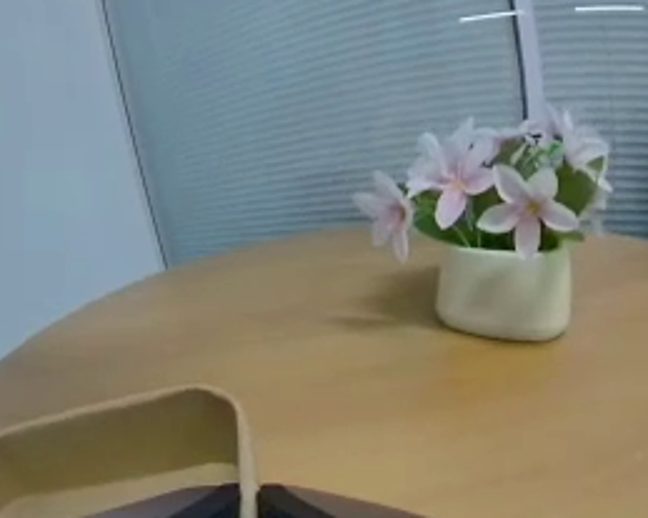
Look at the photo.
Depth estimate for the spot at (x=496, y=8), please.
67.2cm

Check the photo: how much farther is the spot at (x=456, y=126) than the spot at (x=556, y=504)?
61.3cm

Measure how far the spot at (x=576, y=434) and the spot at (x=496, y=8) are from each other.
78.1cm

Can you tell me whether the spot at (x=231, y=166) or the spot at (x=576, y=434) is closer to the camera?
the spot at (x=576, y=434)

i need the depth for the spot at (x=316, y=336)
36.6cm

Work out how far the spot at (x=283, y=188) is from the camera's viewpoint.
94.8cm

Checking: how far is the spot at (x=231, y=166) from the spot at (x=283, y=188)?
16.1cm

